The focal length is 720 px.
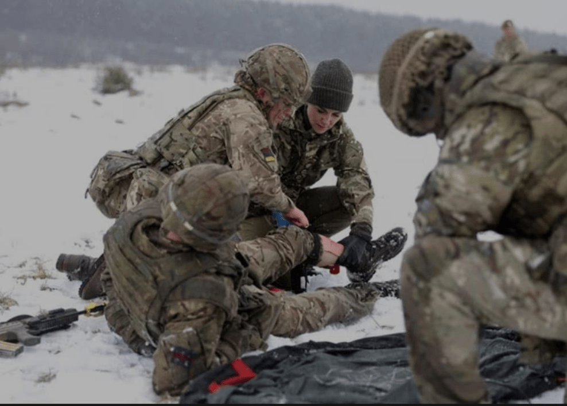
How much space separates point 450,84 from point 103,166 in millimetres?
2871

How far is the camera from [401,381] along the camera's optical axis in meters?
3.20

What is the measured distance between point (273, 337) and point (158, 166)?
143 centimetres

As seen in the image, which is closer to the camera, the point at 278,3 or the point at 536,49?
the point at 536,49

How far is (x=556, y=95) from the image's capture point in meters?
2.45

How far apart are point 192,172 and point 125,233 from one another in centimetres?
45

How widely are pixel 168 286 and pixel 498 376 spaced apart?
5.12 ft

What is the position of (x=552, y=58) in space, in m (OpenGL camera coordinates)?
(0.98, 0.52, -2.61)

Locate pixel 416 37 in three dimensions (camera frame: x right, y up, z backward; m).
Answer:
(0.53, 0.66, -2.85)

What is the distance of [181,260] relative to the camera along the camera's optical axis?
3.38 m

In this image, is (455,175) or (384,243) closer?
(455,175)

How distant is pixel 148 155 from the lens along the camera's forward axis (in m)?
4.71

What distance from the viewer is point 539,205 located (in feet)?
8.21

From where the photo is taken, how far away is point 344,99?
5074 millimetres

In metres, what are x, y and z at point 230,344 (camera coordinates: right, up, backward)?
(-0.26, -0.69, -3.51)

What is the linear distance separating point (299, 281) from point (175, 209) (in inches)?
72.4

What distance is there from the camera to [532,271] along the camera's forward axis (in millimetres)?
2482

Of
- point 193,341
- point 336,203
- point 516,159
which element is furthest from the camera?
point 336,203

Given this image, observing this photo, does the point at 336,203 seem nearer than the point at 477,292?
No

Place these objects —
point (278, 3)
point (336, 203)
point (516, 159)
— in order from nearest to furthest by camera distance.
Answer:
point (516, 159) → point (336, 203) → point (278, 3)

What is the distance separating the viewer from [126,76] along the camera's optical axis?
13.0 m

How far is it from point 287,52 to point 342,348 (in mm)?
2000

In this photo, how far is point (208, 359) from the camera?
130 inches
